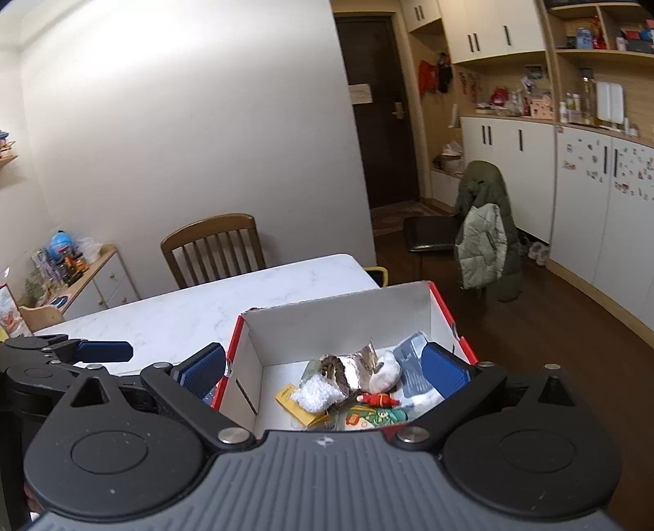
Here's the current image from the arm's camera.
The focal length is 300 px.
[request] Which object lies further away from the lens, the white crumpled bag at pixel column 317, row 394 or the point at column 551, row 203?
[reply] The point at column 551, row 203
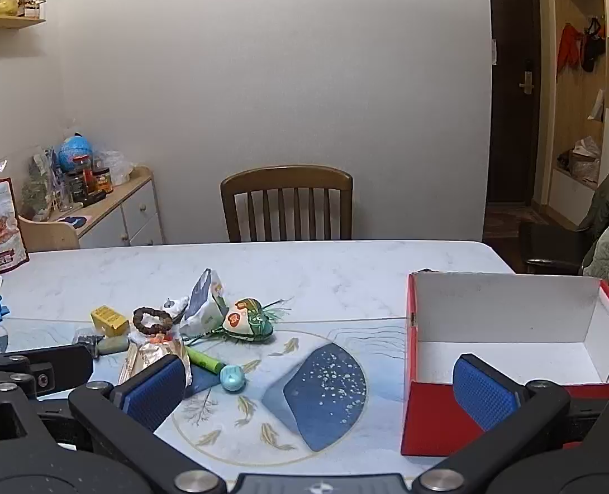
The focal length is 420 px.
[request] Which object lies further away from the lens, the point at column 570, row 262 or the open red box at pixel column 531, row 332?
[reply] The point at column 570, row 262
